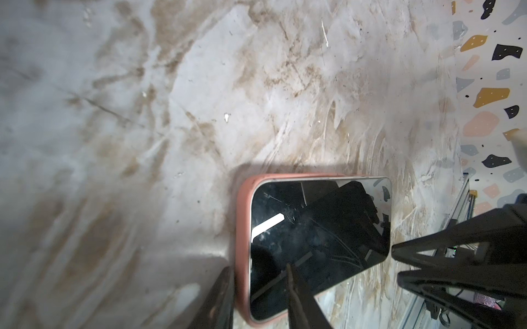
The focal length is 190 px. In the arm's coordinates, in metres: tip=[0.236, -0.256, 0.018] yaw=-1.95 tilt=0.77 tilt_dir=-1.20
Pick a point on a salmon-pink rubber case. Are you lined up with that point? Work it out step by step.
Salmon-pink rubber case: at (242, 227)
Spot straight below the gripper: (258, 280)
Error right in the image ~ -0.008 m
Error up in the image ~ 0.026 m
Image right, in the arm's axes = (cos(yaw), sin(yaw)) = (cos(-1.95), sin(-1.95)) = (-0.370, -0.929)
Image up, in the arm's axes = (-sin(yaw), cos(yaw)) = (0.929, -0.370)
Move = error right * image right + error up * image up = -0.008 * (-0.370, -0.929) + 0.026 * (0.929, -0.370) = (0.027, -0.002) m
New position = tip + move = (0.236, -0.256) + (0.027, -0.002) = (0.263, -0.258) m
Length of the move = sqrt(0.027**2 + (-0.002)**2) = 0.027 m
Lined up (within 0.02 m)? 0.027 >= 0.02, so no
